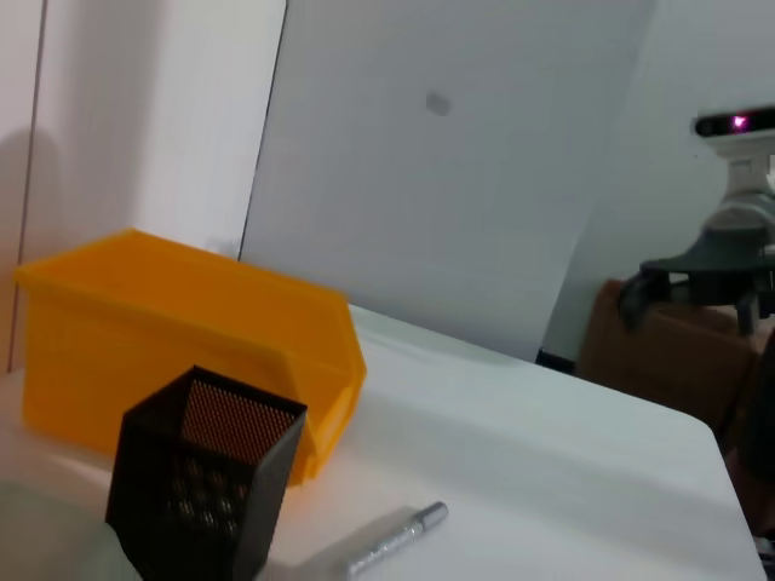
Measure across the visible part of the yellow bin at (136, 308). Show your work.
Real size ≈ 23.8 cm
Edge pixels: (28, 314), (353, 411)
Size in the image = sqrt((353 - 28)^2 + (411 - 314)^2) = 339 px
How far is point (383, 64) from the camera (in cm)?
84.6
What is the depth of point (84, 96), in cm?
55.7
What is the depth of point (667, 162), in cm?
242.5
